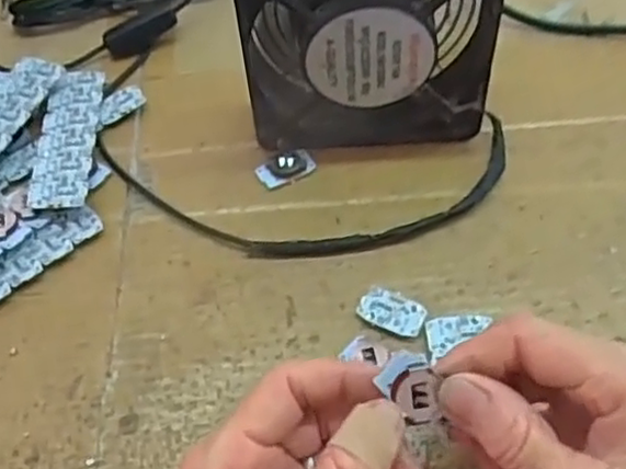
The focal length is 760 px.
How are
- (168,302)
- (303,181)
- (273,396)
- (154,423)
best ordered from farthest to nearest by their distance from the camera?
(303,181)
(168,302)
(154,423)
(273,396)

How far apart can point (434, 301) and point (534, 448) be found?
0.386 ft

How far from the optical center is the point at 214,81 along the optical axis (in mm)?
444

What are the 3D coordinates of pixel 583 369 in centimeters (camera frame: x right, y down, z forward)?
(8.8, 4.4, 25.0)

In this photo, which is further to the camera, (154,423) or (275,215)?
(275,215)

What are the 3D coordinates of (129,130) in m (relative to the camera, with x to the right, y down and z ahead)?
(-0.104, -0.059, 0.430)

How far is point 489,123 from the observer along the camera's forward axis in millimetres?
407

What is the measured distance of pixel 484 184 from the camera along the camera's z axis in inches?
15.20

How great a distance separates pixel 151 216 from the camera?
0.39 metres

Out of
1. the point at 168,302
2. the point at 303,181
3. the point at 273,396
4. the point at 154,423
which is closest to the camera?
the point at 273,396

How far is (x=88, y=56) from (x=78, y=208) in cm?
12.2

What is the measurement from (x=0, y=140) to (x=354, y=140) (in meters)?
0.19

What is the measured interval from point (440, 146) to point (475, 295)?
90 millimetres

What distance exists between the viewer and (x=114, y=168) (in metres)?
0.41

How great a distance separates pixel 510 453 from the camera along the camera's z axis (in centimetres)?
25.0

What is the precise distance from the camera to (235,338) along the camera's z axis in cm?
35.0

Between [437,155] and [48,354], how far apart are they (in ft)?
0.72

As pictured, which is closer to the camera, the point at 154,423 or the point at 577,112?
the point at 154,423

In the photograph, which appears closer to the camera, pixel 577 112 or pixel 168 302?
pixel 168 302

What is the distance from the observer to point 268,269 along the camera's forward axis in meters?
0.37

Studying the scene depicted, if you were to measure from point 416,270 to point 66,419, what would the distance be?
174mm

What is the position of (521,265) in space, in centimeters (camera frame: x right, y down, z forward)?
(9.9, 1.5, 36.5)

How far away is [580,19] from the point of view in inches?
18.11
